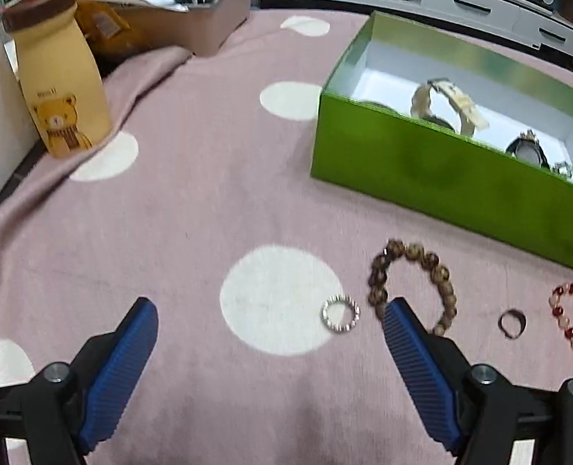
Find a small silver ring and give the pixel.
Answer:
(341, 313)

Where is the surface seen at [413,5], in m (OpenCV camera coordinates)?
(0.682, -1.164, 1.507)

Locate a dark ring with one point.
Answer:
(513, 322)

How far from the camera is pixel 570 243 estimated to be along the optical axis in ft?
0.683

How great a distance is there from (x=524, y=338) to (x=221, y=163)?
0.255 m

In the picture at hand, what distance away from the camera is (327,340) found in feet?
0.626

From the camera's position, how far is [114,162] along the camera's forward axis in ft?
0.860

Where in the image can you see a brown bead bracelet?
[412, 283]

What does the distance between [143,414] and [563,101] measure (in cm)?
47.6

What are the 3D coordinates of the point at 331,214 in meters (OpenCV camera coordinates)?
(0.031, -0.012, 0.245)

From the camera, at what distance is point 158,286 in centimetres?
20.2

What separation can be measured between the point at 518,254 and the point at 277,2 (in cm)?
182.9

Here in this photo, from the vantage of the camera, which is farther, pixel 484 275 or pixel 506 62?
pixel 506 62

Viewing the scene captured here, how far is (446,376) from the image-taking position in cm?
7.5

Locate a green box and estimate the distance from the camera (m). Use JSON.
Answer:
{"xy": [474, 178], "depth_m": 0.208}

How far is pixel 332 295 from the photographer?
208 millimetres

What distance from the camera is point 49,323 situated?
6.94 inches

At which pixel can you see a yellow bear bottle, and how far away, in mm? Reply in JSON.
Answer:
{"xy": [60, 71], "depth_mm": 210}

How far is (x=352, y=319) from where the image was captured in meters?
0.199

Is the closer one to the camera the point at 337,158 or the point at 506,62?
the point at 337,158

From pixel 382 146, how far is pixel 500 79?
23.0cm

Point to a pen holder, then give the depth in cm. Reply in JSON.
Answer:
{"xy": [206, 7], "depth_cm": 32.7}

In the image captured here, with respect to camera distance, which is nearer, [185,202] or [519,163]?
[519,163]
